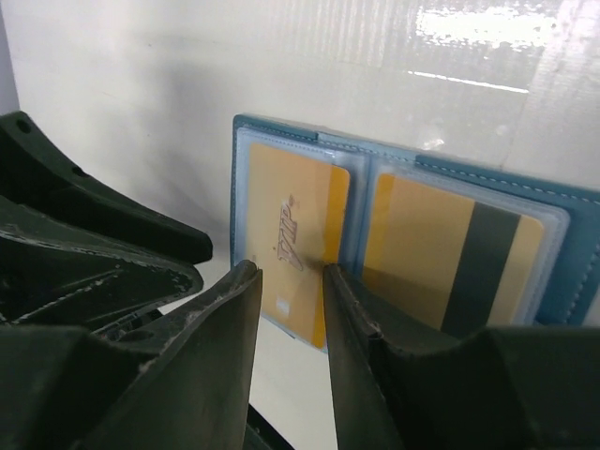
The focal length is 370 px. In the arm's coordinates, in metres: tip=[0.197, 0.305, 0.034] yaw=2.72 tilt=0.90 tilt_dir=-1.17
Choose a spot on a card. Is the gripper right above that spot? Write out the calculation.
Card: at (296, 192)
Spot straight below the gripper: (313, 258)
Offset right in the picture ~ -0.010 m
Offset up in the picture ~ 0.027 m
Picture right, in the arm's axes = (cos(yaw), sin(yaw)) = (cos(2.72), sin(2.72)) = (-0.912, 0.409)
Picture up, in the arm's axes = (-sin(yaw), cos(yaw)) = (-0.409, -0.912)
Move = offset right * picture right + offset up * picture up = -0.010 * (-0.912, 0.409) + 0.027 * (-0.409, -0.912) = (-0.002, -0.029) m
Target = tip + move = (0.197, 0.305) + (-0.002, -0.029) = (0.195, 0.276) m
Length of the move = sqrt((-0.002)**2 + (-0.029)**2) = 0.029 m
Lined up (within 0.02 m)? 0.029 >= 0.02, so no
